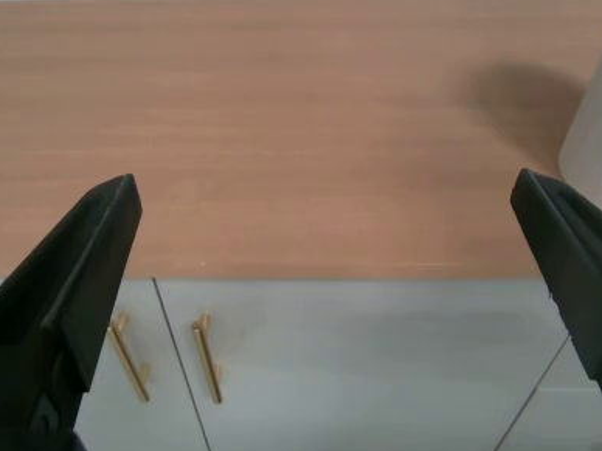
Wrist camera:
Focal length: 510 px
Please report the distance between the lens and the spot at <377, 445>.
The spot at <377, 445> appears at a camera distance of 74.5 cm.
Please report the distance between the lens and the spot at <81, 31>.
The spot at <81, 31> appears at a camera distance of 72.6 cm.
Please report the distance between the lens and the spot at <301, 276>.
The spot at <301, 276> appears at a camera distance of 40.9 cm.
